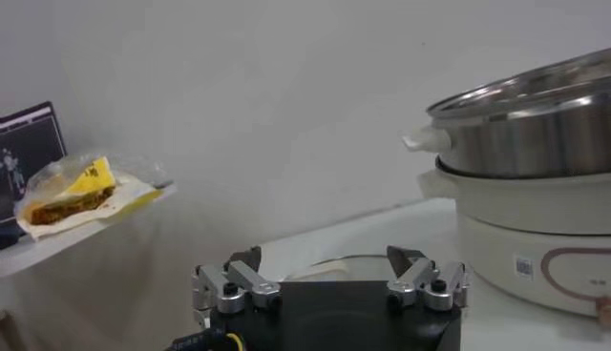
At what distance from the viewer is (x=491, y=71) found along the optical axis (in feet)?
2.06

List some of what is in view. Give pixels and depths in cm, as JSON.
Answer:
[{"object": "steamer", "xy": [535, 124], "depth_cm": 25.9}]

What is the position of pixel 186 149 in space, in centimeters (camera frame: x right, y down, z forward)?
(-28.5, -6.8, 73.1)

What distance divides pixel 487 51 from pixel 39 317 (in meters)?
1.35

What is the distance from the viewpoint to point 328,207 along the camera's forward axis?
0.73m

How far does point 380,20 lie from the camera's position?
0.62 meters

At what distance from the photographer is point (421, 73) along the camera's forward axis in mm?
642

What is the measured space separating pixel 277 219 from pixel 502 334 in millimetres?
522

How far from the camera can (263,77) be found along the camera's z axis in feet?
2.21

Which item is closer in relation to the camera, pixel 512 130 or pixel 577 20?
pixel 512 130

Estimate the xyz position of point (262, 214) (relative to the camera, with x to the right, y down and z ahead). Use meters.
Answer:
(-0.112, 0.085, 0.754)

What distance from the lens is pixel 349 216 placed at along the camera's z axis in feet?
2.40

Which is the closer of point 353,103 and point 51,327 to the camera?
point 353,103

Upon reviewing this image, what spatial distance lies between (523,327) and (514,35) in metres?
0.56

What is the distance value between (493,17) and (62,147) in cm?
96.0

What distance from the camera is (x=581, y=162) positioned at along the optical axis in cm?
24.9

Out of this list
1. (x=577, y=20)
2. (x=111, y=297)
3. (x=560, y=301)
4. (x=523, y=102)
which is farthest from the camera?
(x=111, y=297)

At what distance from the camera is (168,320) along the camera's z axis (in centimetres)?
85.5
